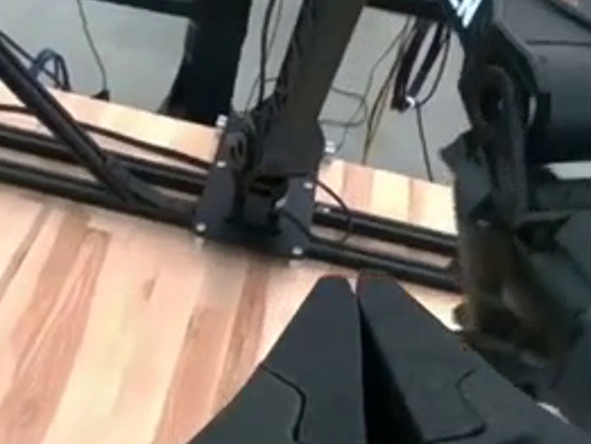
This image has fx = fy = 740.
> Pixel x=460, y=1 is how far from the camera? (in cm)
39.3 cm.
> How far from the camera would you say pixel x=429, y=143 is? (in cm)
244.9 cm.
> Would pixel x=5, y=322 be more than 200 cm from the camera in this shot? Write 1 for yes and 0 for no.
0
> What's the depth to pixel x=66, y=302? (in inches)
28.3 in.
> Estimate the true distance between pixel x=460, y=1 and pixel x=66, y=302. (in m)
0.495 m.
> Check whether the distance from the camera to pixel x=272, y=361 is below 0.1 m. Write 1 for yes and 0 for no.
1
